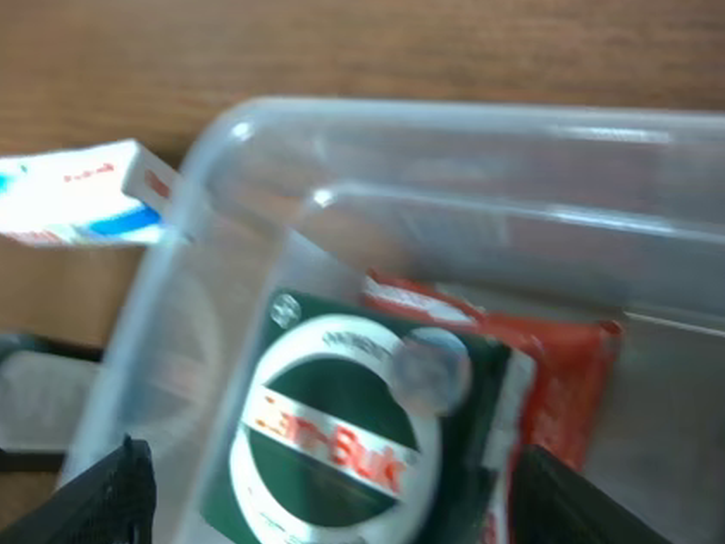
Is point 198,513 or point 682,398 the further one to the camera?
point 682,398

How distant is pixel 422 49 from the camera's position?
23.4 centimetres

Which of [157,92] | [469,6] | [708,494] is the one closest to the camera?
[708,494]

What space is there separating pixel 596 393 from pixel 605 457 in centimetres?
1.9

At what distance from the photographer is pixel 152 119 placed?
29.7 cm

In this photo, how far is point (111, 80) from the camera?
12.79 inches

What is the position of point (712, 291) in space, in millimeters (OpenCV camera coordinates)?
(85, 5, 140)

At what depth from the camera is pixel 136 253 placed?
0.887ft

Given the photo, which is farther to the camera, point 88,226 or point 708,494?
point 88,226

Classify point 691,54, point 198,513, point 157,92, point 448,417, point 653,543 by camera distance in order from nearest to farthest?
point 653,543 < point 448,417 < point 198,513 < point 691,54 < point 157,92

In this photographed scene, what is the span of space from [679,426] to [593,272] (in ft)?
0.169

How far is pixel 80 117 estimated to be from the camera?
327 mm

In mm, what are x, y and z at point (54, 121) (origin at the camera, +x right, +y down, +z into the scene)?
(-193, -94, 339)

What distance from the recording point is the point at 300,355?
12.2cm

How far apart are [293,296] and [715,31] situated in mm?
164

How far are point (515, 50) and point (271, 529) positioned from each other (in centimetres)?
18.7

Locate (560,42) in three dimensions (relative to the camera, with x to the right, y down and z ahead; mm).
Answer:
(72, -84, 208)

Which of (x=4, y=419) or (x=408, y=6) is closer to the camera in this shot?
(x=4, y=419)

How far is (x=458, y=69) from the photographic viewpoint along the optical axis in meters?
0.223

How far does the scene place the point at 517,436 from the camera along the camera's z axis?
119mm

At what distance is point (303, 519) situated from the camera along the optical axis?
113 mm

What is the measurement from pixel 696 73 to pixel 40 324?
1.019ft

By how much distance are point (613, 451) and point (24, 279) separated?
0.302m
